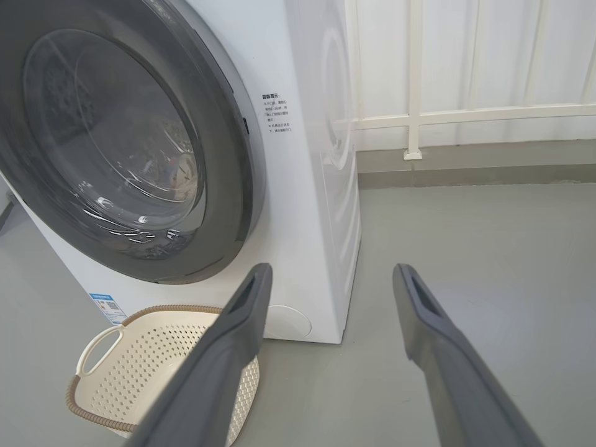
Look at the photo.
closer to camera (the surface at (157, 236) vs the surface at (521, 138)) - the surface at (157, 236)
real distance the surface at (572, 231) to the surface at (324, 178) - 769 millimeters
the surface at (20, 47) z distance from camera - 402 millimeters
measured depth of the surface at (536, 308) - 580 millimeters
